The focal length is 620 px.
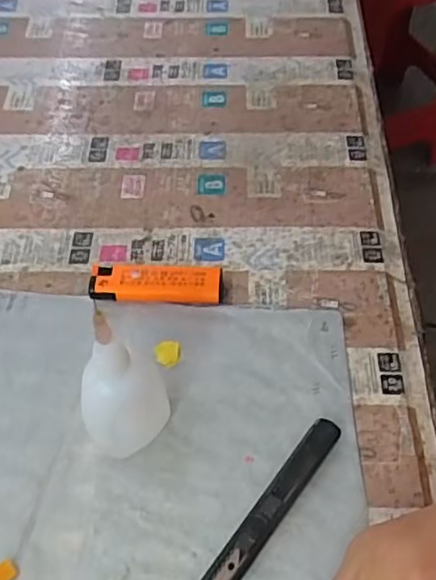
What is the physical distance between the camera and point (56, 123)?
492 millimetres

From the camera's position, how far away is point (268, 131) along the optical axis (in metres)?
0.48

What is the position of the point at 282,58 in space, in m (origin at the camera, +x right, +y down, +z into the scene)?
(0.053, -0.190, 0.533)

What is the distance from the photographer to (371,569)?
24.2 cm

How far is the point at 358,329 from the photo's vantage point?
37.0 cm

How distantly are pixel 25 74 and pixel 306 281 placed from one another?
30.5cm

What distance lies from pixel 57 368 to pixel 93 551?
0.367ft

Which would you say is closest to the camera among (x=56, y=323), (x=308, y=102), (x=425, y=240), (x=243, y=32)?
(x=56, y=323)

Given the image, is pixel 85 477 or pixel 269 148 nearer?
pixel 85 477

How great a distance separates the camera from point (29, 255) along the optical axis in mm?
415

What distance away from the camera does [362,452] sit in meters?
0.32

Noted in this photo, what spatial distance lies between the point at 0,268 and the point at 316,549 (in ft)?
0.86

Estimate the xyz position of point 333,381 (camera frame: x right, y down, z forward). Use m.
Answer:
(0.065, 0.052, 0.347)

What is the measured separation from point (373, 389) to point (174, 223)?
0.17 m

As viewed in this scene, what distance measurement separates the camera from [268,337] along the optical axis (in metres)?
0.37

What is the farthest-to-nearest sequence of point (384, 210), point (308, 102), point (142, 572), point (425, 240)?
point (425, 240) > point (308, 102) > point (384, 210) > point (142, 572)

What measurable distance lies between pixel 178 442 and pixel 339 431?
0.09 m

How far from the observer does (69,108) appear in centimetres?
50.3

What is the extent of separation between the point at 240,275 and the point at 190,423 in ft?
0.35

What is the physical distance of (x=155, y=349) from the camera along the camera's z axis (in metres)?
0.36

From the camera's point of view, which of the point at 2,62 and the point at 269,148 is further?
the point at 2,62

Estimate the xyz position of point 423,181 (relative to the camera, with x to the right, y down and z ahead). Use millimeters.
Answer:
(475, -250, 1457)

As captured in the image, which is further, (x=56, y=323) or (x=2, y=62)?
(x=2, y=62)
